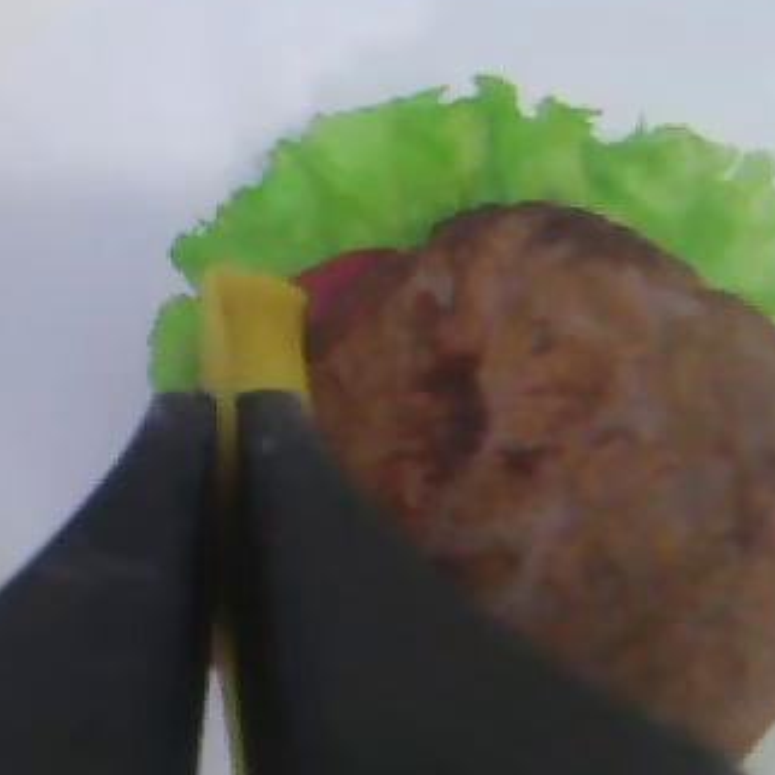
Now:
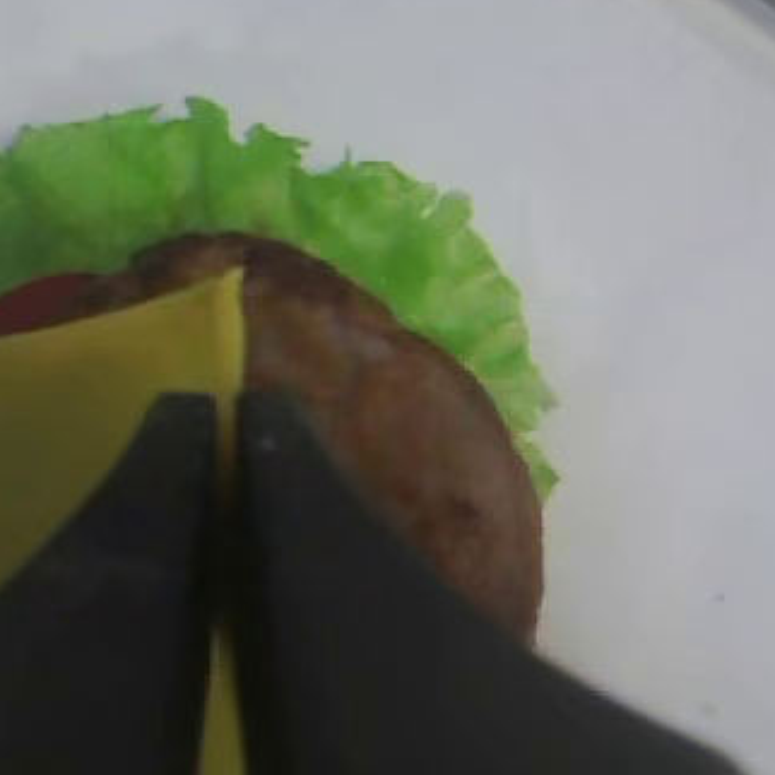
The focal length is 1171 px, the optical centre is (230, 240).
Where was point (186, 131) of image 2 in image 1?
[474, 109]
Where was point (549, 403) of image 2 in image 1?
out of view
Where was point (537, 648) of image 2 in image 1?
out of view
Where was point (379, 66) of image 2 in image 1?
[661, 33]
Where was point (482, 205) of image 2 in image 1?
out of view
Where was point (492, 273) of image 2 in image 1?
out of view
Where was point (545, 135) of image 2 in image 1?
out of view
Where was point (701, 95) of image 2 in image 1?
out of view
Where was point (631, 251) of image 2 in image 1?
out of view
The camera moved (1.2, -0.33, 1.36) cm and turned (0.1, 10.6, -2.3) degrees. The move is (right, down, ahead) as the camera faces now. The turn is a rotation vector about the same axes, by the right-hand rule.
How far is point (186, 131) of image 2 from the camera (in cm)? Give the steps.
Match in image 1: (474, 109)
Lens distortion: small
With the camera's turn undone = (474, 109) rotated by (-0.1, -10.6, 2.3) degrees = (259, 119)
Shift in x = 259 - 186 = 73 px
Pixels from centre = 259 - 230 = 29 px
Depth = (focal length · move right - pixels from centre · move ahead) / shift = (1171 · 1.2 - 29 · 1.36) / 73 = (1405.2 - 39.44) / 73 = 1365.76 / 73 = 18.7 cm
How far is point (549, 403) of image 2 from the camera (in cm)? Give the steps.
Match in image 1: out of view, so can't triangulate
Depth ≈ 18.3 cm
